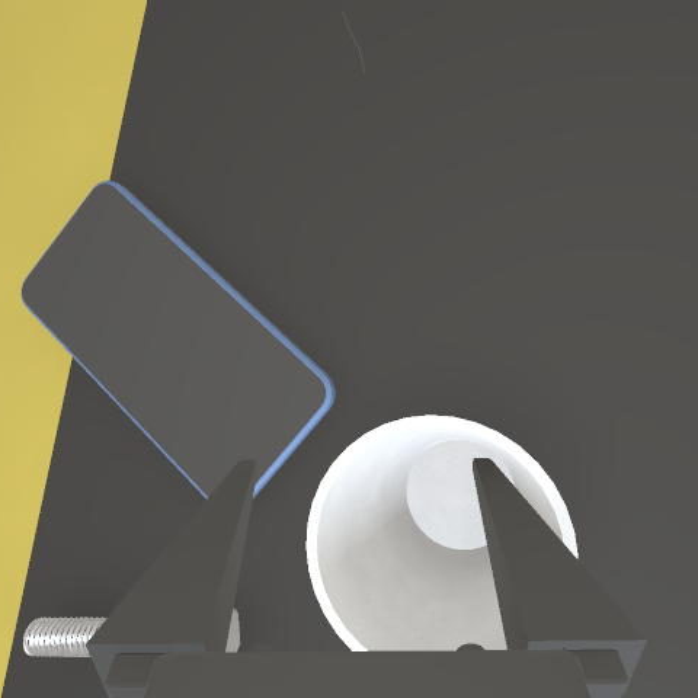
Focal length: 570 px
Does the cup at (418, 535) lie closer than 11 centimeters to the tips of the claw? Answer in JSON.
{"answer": true}

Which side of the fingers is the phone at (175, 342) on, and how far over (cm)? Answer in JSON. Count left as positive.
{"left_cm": 8.4}

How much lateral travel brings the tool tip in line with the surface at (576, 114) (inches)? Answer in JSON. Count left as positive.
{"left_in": -3.3}

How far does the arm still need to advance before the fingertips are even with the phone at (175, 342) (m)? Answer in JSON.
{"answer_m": 0.105}

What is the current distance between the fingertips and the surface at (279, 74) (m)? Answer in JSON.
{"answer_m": 0.192}

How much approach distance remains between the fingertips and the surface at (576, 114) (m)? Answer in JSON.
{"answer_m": 0.128}

